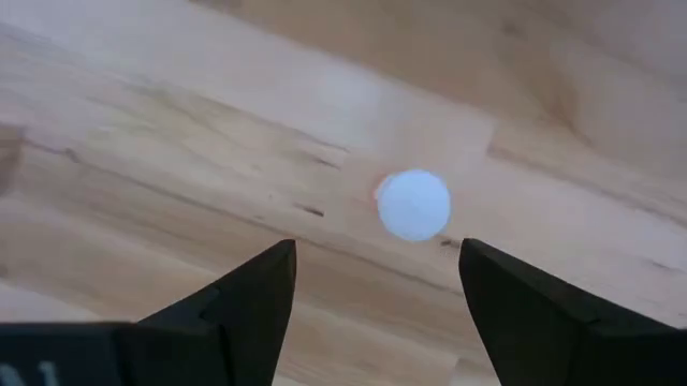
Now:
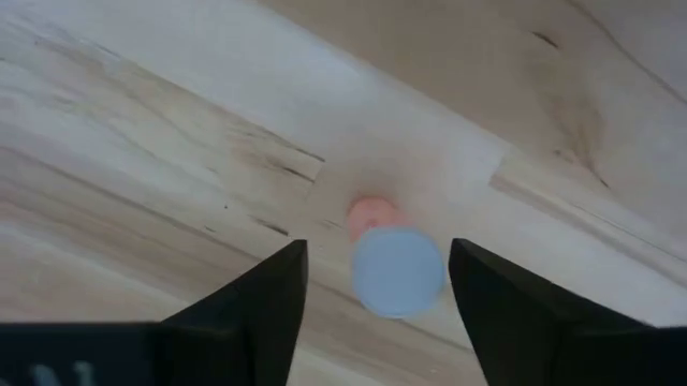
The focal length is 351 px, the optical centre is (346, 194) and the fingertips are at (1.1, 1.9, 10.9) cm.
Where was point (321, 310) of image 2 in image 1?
[360, 279]
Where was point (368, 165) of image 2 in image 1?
[384, 151]
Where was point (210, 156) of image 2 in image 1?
[258, 158]
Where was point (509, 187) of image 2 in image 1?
[502, 153]
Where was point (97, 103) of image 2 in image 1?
[170, 128]
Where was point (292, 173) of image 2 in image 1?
[323, 164]
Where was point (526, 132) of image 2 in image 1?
[510, 106]
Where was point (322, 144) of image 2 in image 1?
[345, 138]
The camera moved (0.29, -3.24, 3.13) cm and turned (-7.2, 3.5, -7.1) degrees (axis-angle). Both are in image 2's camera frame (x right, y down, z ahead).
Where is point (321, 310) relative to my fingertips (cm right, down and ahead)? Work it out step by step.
Match in image 1: (360, 279)
Lens distortion: small
Without the rotation = (360, 279) rotated by (7.2, -3.5, 7.1) degrees = (331, 233)
Disparity in y = 233 - 310 = -77 px
Pixels from centre = 233 - 194 = 39 px
Depth = (focal length × move down - pixels from centre × move ahead) / disparity = (351 × (-3.24) - 39 × 3.13) / (-77) = (-1137.24 - 122.07) / (-77) = -1259.31 / (-77) = 16.4 cm
Right of the camera = (x - centre x) × depth / focal length = (321 - 346) × 16.4 / 351 = -1.2 cm
Down from the camera = (y - centre y) × depth / focal length = (310 - 194) × 16.4 / 351 = 5.4 cm
From the fingertips = (right, down, depth) - fingertips = (-1.2, 5.4, 16.4) - (1.1, 1.9, 10.9) = (-2.3, 3.5, 5.5) cm
Between the fingers? no
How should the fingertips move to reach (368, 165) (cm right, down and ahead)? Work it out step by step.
Match in image 1: (384, 151)
Lens distortion: small
Without the rotation = (384, 151) rotated by (7.2, -3.5, 7.1) degrees = (371, 110)
Disparity in y = 110 - 165 = -55 px
Pixels from centre = 110 - 194 = -84 px
Depth = (focal length × move down - pixels from centre × move ahead) / disparity = (351 × (-3.24) - (-84) × 3.13) / (-55) = (-1137.24 - (-262.92)) / (-55) = -874.32 / (-55) = 15.9 cm
Right of the camera = (x - centre x) × depth / focal length = (368 - 346) × 15.9 / 351 = 1.0 cm
Down from the camera = (y - centre y) × depth / focal length = (165 - 194) × 15.9 / 351 = -1.3 cm
From the fingertips = (right, down, depth) - fingertips = (1.0, -1.3, 15.9) - (1.1, 1.9, 10.9) = (-0.1, -3.2, 5.0) cm
Between the fingers? no
